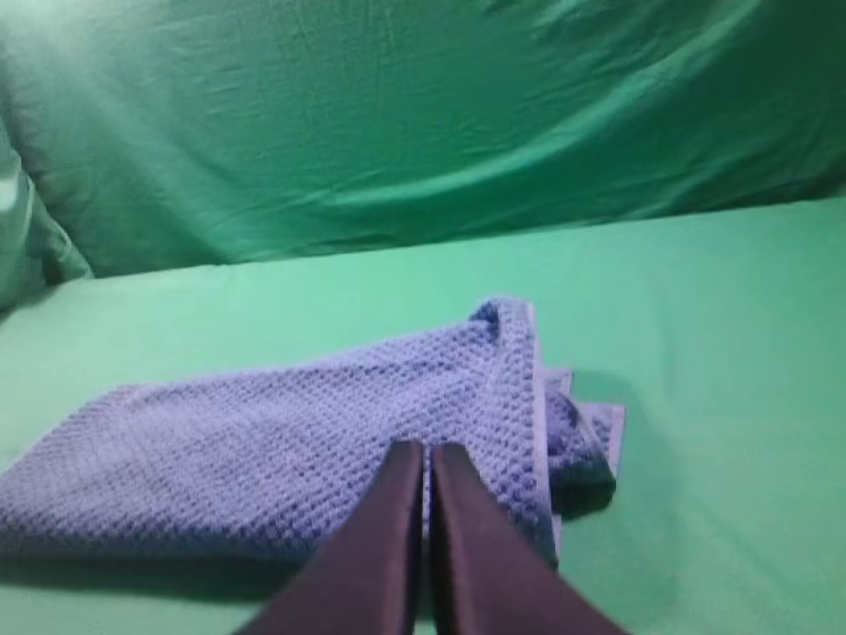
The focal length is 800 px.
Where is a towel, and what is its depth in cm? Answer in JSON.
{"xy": [251, 463], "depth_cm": 45.8}
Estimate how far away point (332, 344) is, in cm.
68.5
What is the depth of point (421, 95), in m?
0.883
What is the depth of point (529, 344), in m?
0.450
